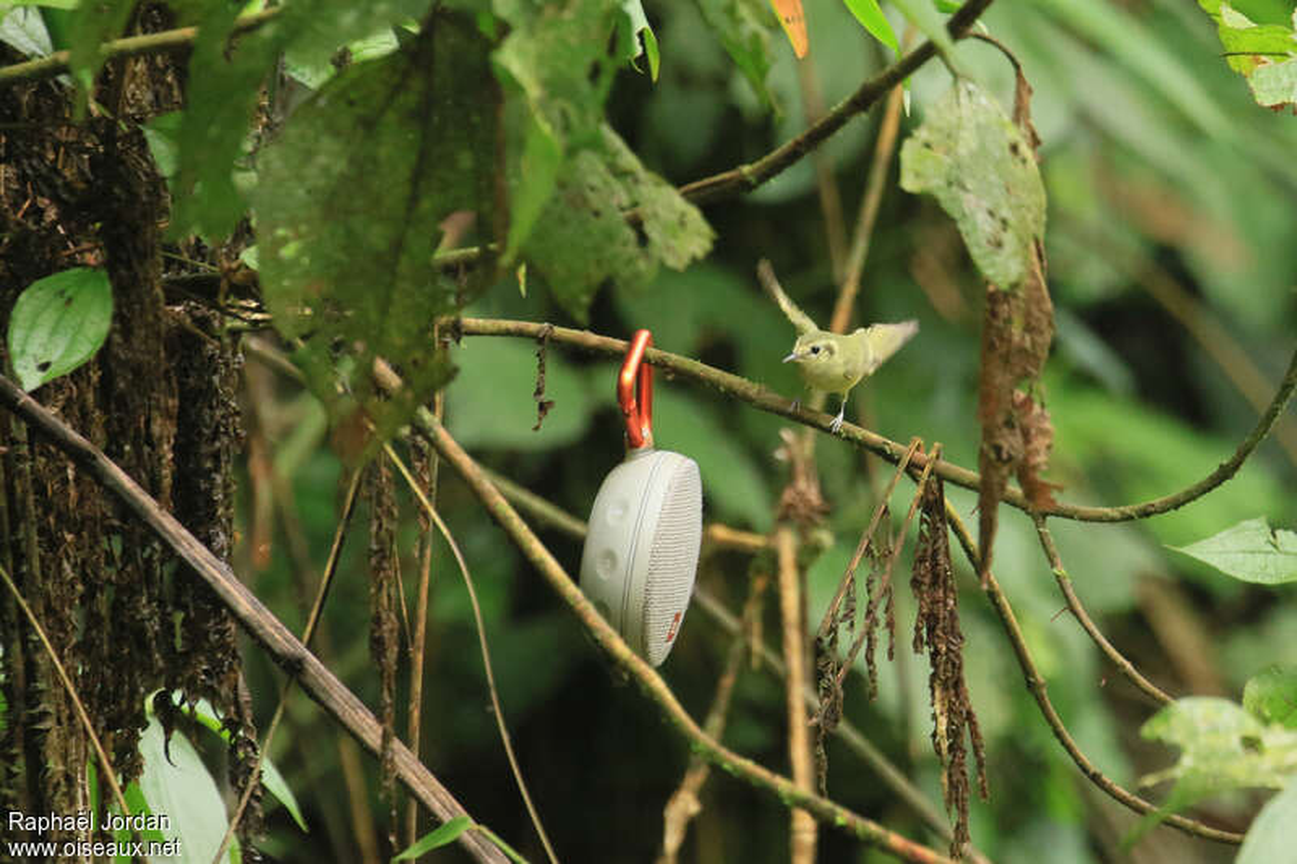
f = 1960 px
closest to lens, the portable speaker at <642, 526> or the leaf with holes at <381, 214>: leaf with holes
the orange carabiner at <637, 393> depth (from camera) (centimetres): 87.1
distance between the spot at pixel <143, 595> and the curved stem at <1049, 707> (centimetres): 38.9
nearer the camera, the curved stem at <1049, 707> or the spot at pixel <978, 138>: spot at pixel <978, 138>
estimated depth of the spot at pixel <120, 428> (centimetres): 82.5
the spot at pixel <141, 598> camera depth (centimetres): 84.1
distance the orange carabiner at <637, 393> to the leaf with holes at <381, 214> (centimetres): 21.7
the spot at pixel <143, 595> camera depth (centimetres): 84.1
